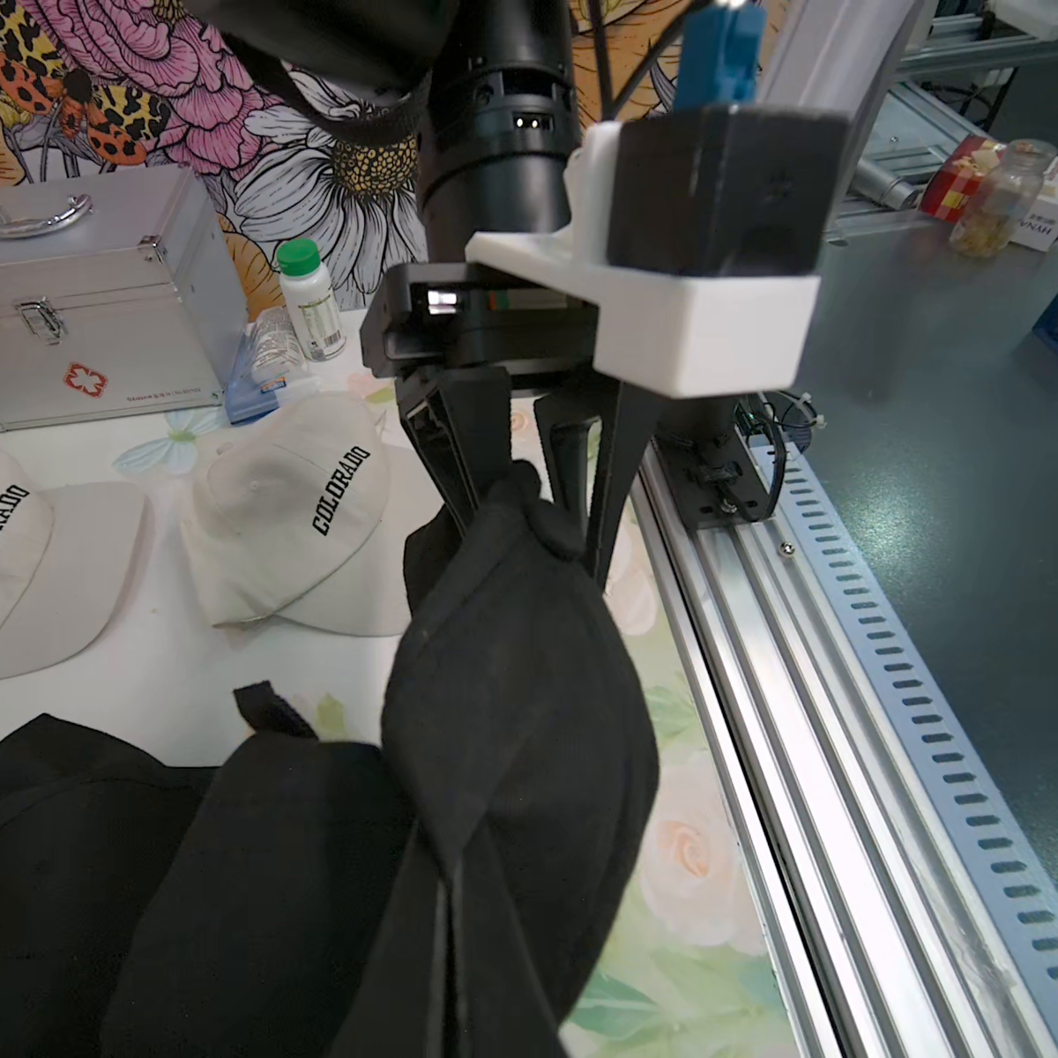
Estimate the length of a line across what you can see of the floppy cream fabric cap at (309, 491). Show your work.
Physical size ~ 17.2 cm
Edges: (300, 622), (317, 395)
Size in pixels = sqrt((317 - 300)**2 + (622 - 395)**2) = 228 px
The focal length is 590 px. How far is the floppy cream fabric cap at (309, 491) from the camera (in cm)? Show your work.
Depth = focal length * physical size / size in pixels = 590 * 17.2 / 228 = 44.5 cm
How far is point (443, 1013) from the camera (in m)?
0.062
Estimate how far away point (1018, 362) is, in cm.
53.8
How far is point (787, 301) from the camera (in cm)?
11.6
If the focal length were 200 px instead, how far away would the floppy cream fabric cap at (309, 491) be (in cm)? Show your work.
Depth = focal length * physical size / size in pixels = 200 * 17.2 / 228 = 15.1 cm
